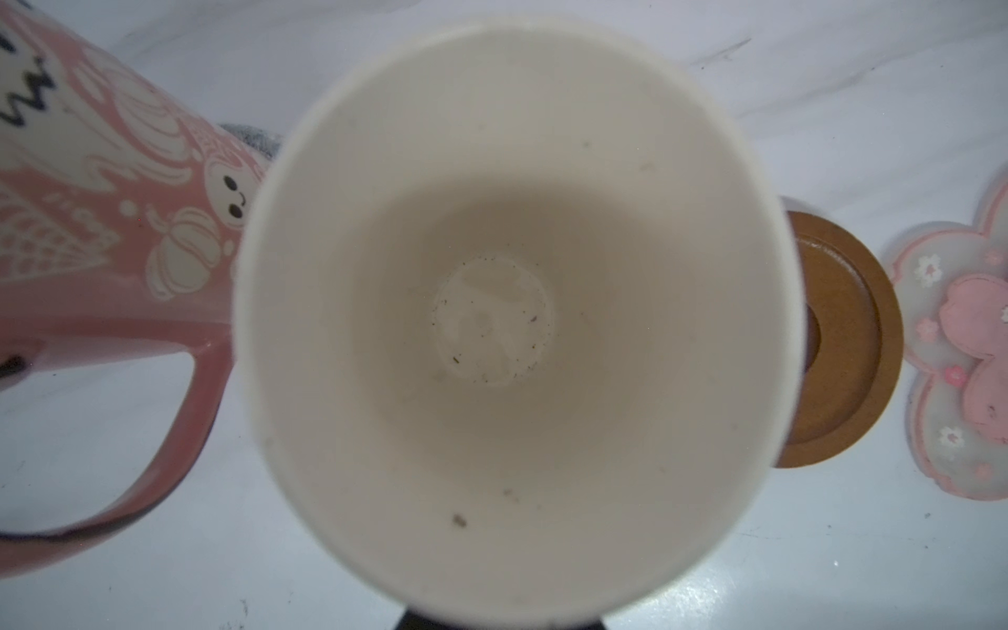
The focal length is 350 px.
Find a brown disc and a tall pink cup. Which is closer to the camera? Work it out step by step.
Brown disc: at (856, 322), depth ≈ 16.2 cm
Tall pink cup: at (127, 185), depth ≈ 8.0 cm
Compare the depths: 8.0 < 16.2
Closer: tall pink cup
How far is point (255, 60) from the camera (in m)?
0.178
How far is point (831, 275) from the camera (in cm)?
16.2
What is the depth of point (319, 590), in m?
0.174
